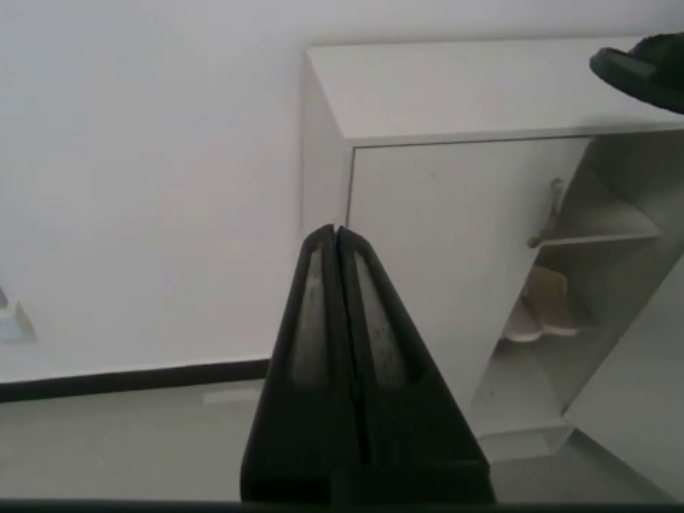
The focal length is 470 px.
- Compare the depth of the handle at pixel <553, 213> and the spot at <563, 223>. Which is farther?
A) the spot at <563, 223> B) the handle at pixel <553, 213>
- A) the spot at <563, 223>
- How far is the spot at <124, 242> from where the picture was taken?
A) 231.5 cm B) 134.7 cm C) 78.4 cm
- C) 78.4 cm
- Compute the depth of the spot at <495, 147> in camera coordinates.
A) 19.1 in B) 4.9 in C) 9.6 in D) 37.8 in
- A) 19.1 in
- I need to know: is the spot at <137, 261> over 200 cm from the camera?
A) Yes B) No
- B) No
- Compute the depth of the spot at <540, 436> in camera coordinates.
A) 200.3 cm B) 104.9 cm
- B) 104.9 cm
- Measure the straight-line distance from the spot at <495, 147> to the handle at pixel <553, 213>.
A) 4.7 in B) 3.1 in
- A) 4.7 in
